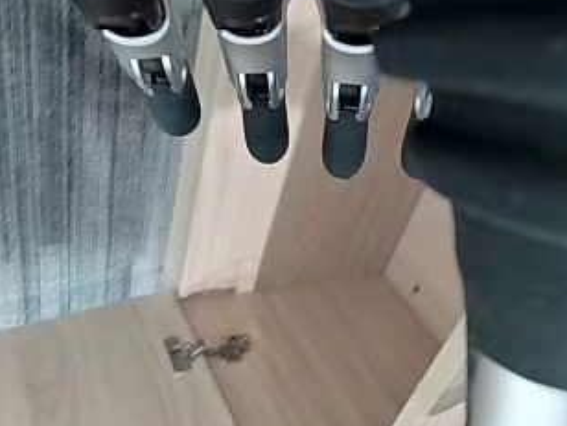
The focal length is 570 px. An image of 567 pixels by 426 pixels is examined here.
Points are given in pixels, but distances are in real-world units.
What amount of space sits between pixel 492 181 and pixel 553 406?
30 millimetres

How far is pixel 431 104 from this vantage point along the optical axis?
7.6cm

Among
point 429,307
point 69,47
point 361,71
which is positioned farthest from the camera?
point 429,307

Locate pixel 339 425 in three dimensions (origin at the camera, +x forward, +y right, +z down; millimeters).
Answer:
(636, 65, 244)

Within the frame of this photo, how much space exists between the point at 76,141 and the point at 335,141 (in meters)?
0.538

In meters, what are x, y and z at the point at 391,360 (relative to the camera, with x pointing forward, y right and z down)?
(0.722, 0.139, 0.190)

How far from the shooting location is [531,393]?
0.226 feet

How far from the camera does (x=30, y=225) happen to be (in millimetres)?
703

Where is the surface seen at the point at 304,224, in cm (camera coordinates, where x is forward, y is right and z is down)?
(77.5, 2.9, 1.6)

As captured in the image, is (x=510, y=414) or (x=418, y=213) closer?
(x=510, y=414)

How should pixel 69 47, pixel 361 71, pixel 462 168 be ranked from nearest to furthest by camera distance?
pixel 462 168 < pixel 361 71 < pixel 69 47

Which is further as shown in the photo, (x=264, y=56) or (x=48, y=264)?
(x=48, y=264)

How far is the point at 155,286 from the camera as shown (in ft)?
2.643

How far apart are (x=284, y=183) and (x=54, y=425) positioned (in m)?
0.380

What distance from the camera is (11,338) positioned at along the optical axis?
0.698 m

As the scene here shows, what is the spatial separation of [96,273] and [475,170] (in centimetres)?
75.7

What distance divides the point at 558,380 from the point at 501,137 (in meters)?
0.030

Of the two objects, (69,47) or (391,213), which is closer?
(69,47)

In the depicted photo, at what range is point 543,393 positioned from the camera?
6.8cm

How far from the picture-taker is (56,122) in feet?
2.160

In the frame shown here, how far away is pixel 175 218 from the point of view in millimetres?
747

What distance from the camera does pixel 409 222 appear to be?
83.5 cm
